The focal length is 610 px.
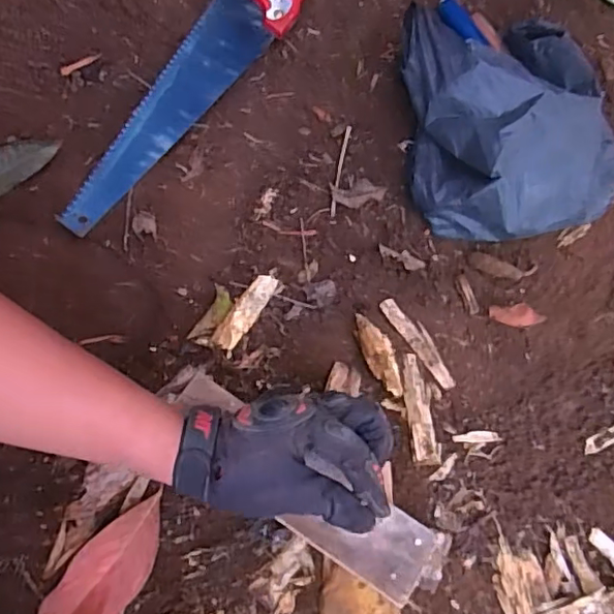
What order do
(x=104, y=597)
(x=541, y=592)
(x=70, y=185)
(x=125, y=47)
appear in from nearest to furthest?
(x=104, y=597), (x=541, y=592), (x=70, y=185), (x=125, y=47)

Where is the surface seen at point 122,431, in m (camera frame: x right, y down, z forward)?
(-0.127, 0.085, 0.420)

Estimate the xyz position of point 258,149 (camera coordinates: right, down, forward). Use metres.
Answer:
(-0.052, -0.171, 0.662)

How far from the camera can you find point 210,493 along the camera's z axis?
423 millimetres

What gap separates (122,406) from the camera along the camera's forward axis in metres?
0.42

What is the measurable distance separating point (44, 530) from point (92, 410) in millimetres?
149

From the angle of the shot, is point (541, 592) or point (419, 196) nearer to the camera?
point (541, 592)

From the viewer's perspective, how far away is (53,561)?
47.4 cm

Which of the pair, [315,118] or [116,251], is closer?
[116,251]

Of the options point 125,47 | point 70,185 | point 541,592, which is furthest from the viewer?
point 125,47

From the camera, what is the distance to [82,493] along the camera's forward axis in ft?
1.63

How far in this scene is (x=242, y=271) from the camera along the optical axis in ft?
1.97

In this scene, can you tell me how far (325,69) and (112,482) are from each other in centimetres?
50.1

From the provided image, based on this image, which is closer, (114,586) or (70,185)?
(114,586)

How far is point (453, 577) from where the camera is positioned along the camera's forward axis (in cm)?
51.4

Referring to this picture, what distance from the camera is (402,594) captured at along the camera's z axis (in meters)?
0.46

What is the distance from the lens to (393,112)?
0.70 meters

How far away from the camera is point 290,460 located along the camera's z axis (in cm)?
42.7

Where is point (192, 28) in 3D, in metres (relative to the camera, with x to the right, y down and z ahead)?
(-0.127, -0.310, 0.681)

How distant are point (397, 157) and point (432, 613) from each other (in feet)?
1.50

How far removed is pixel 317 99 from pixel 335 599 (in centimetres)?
51.3

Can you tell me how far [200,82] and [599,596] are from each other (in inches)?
24.76

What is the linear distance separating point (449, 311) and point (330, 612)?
0.982ft
